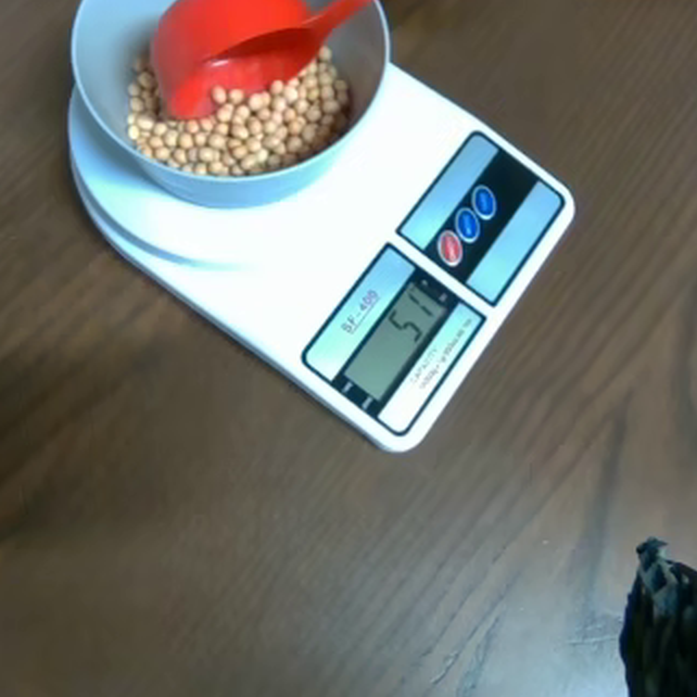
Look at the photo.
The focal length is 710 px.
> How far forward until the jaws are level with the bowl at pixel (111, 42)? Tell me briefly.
Roughly 23.9 cm.
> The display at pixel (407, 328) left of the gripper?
no
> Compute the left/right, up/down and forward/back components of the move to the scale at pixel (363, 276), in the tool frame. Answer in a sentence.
You'd move 2.7 cm to the right, 3.5 cm down and 22.1 cm forward.
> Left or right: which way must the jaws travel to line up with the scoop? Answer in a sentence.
The answer is left.
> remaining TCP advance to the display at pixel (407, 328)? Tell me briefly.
Roughly 21.0 cm.
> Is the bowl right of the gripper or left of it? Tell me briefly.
Left.
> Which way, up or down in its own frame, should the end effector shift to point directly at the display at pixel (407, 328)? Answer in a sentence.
It's down in the gripper's frame.
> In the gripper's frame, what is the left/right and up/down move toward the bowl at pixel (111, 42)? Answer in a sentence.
Aligning the claw with the bowl at pixel (111, 42) in the gripper frame takes 7.7 cm to the left and 5.9 cm up.
